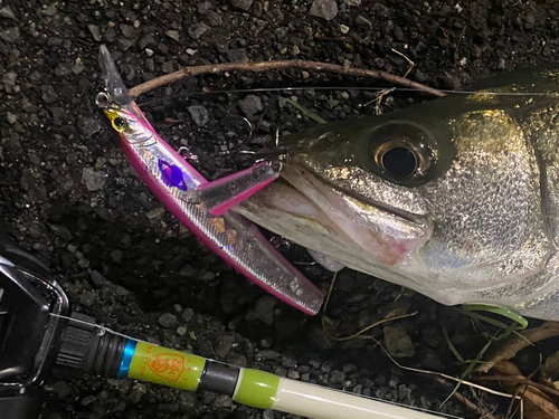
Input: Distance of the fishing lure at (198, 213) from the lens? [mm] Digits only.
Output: 329
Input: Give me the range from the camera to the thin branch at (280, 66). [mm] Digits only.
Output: 369
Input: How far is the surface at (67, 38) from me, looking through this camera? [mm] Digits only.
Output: 355
